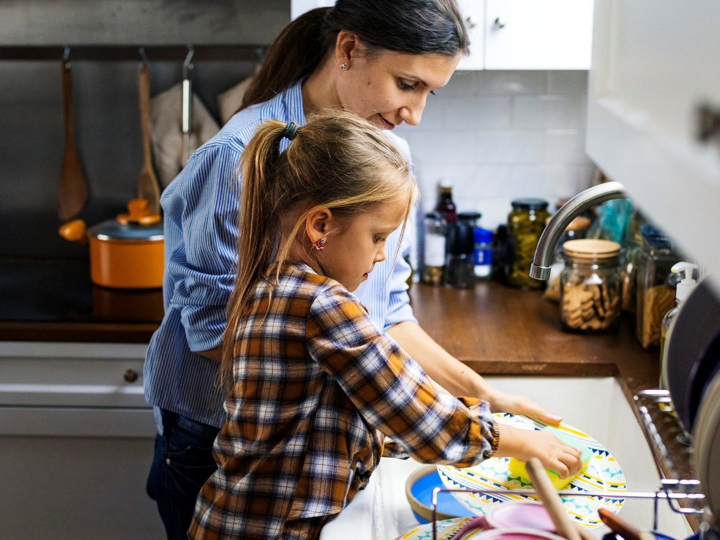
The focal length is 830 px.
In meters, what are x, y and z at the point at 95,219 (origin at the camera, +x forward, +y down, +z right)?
(2.67, -0.16, -0.85)

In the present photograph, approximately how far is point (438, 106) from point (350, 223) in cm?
146

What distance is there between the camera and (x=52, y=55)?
253cm

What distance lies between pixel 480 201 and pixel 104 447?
1.27m

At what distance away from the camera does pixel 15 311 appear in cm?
212

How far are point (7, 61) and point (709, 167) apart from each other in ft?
8.52

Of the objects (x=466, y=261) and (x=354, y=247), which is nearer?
(x=354, y=247)

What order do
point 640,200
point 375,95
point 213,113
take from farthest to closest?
point 213,113
point 375,95
point 640,200

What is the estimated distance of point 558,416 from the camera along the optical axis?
1831 millimetres

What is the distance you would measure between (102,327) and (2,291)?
478 mm

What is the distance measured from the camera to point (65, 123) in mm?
2564

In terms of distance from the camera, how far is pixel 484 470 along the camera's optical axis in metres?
1.15

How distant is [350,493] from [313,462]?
0.20ft

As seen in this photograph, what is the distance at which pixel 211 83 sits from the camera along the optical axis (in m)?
2.57

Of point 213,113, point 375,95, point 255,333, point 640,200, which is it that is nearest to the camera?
point 640,200

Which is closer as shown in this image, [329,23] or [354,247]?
[354,247]

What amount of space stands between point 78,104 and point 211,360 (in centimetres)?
155

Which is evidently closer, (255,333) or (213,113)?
(255,333)

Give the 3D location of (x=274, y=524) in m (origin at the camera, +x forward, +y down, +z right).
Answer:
(1.05, 0.32, -0.11)

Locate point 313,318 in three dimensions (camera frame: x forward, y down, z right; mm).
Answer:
(993, 58, -55)

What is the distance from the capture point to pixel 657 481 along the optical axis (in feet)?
4.35

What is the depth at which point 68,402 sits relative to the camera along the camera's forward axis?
81.9 inches

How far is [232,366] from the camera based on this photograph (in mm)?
1108
